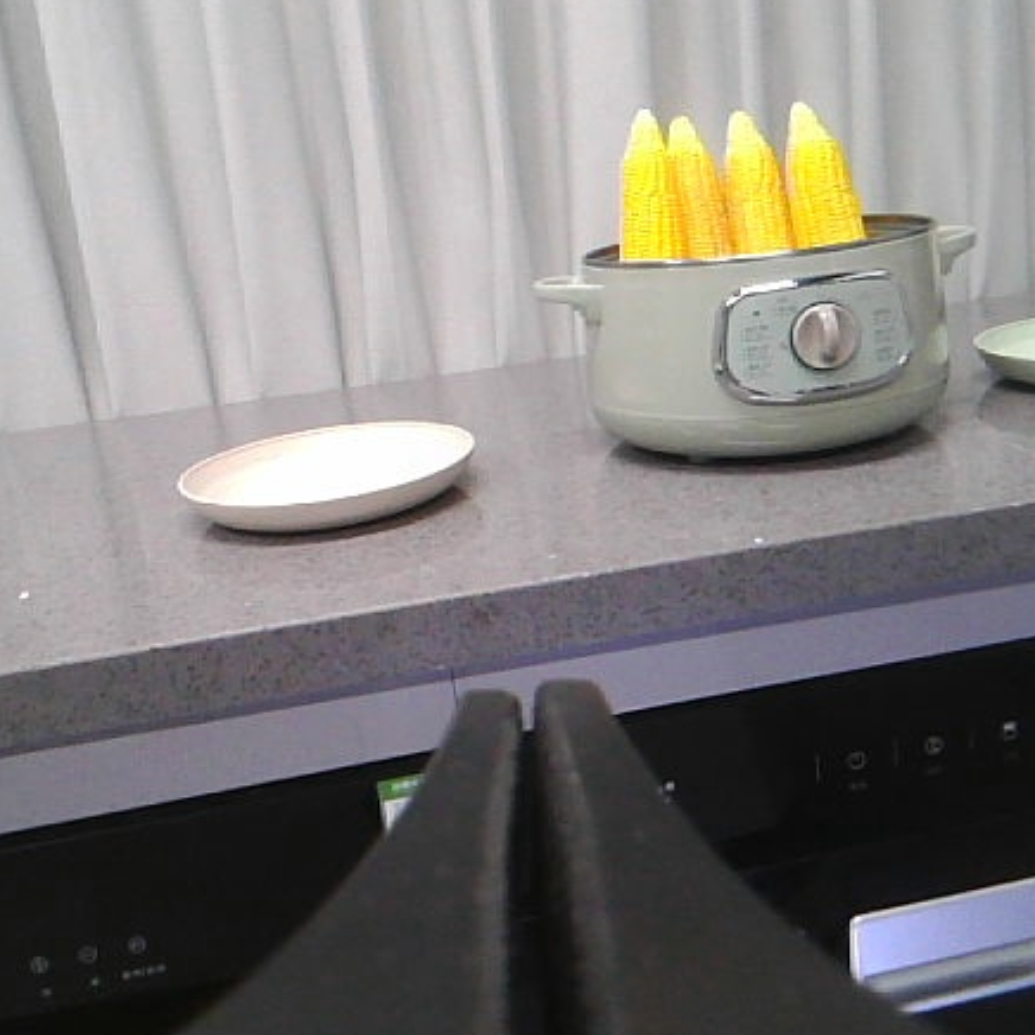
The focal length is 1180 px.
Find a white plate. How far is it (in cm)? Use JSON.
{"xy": [345, 473], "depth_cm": 82.9}
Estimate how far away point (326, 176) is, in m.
1.158
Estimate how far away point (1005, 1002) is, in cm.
73.2
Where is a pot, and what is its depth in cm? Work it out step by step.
Pixel: (789, 352)
Edge pixels: (590, 362), (944, 322)
Size in pixels = sqrt((944 - 590)**2 + (362 - 322)**2) = 356 px
Physical size ~ 22.6 cm
Distance from the camera = focal length * physical size / size in pixels = 1180 * 22.6 / 356 = 74.9 cm
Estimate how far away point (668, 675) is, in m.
0.636
